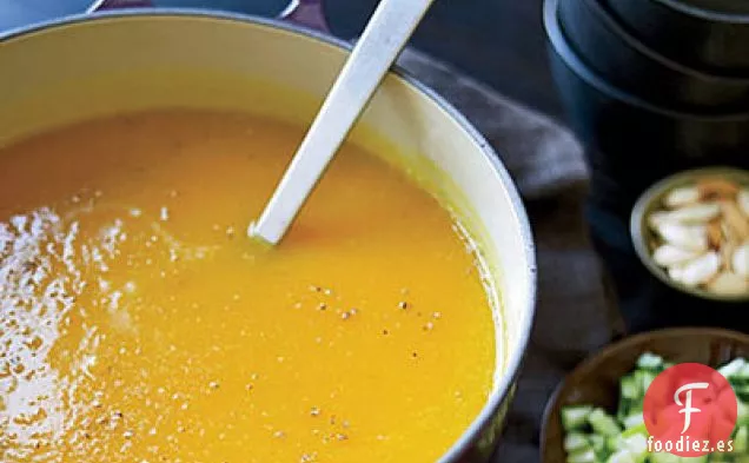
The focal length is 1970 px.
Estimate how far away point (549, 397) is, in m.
0.772
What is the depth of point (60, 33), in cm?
78.8
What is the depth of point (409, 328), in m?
0.751
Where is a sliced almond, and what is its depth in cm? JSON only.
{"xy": [684, 236], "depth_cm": 81.0}
